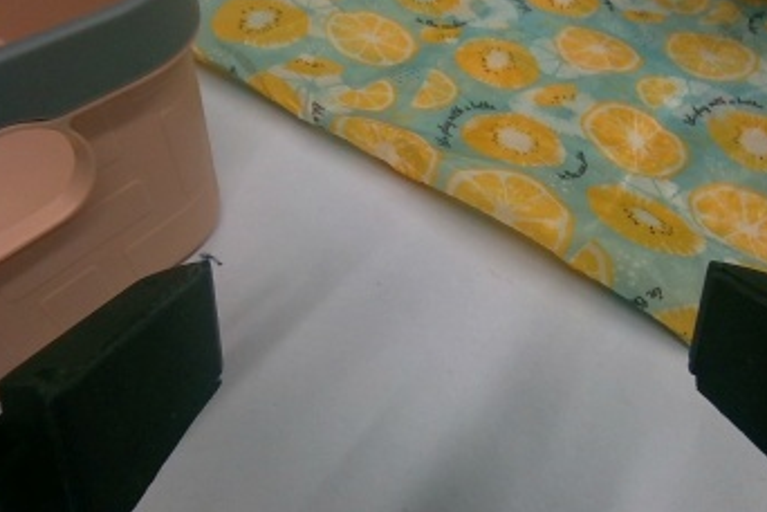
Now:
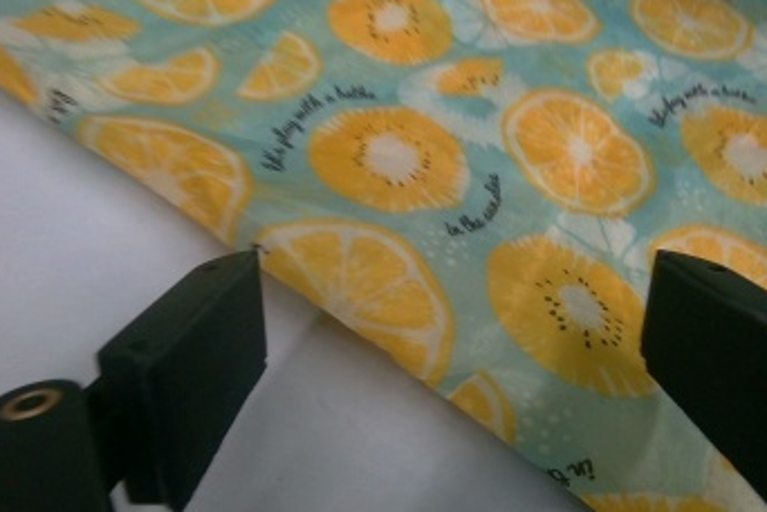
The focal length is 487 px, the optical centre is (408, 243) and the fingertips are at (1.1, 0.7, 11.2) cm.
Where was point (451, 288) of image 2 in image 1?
[568, 201]
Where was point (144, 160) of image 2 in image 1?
[376, 138]
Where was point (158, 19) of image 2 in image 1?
[353, 63]
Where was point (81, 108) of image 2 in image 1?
[330, 113]
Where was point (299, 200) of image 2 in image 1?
[470, 159]
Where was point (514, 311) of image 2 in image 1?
[607, 214]
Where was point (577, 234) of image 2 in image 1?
[638, 187]
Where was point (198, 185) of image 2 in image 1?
[410, 150]
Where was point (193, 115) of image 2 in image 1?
[389, 117]
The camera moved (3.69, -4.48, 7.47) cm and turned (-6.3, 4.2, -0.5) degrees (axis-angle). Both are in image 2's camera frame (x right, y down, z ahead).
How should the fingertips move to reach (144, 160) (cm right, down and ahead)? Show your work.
Match in image 1: (376, 138)
Lens distortion: small
Corrected for the turn = (376, 138) rotated by (6.3, -4.2, 0.5) degrees = (340, 79)
Disparity in x = 340 - 144 = 196 px
Pixels from centre = 340 - 408 = -68 px
Depth = (focal length · move right - pixels from centre · move ahead) / disparity = (487 · 3.69 - (-68) · 7.47) / 196 = (1797.03 - (-507.96)) / 196 = 2304.99 / 196 = 11.8 cm
Right of the camera = (x - centre x) · depth / focal length = (144 - 408) · 11.8 / 487 = -6.4 cm
Down from the camera = (y - centre y) · depth / focal length = (160 - 243) · 11.8 / 487 = -2.0 cm
Offset = (right, down, depth) - fingertips = (-6.4, -2.0, 11.8) - (1.1, 0.7, 11.2) = (-7.5, -2.7, 0.6) cm
Is that point where the fingertips would close? no
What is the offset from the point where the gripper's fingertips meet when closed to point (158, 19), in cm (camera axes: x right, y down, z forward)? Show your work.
Match in image 1: (353, 63)
Lens distortion: small
Corrected for the turn = (353, 63) rotated by (6.3, -4.2, 0.5) degrees = (315, -4)
Disparity in x = 315 - 158 = 157 px
Pixels from centre = 315 - 408 = -93 px
Depth = (focal length · move right - pixels from centre · move ahead) / disparity = (487 · 3.69 - (-93) · 7.47) / 157 = (1797.03 - (-694.71)) / 157 = 2491.74 / 157 = 15.9 cm
Right of the camera = (x - centre x) · depth / focal length = (158 - 408) · 15.9 / 487 = -8.2 cm
Down from the camera = (y - centre y) · depth / focal length = (19 - 243) · 15.9 / 487 = -7.3 cm
Offset = (right, down, depth) - fingertips = (-8.2, -7.3, 15.9) - (1.1, 0.7, 11.2) = (-9.3, -8.0, 4.7) cm
Is that point where the fingertips would close? no
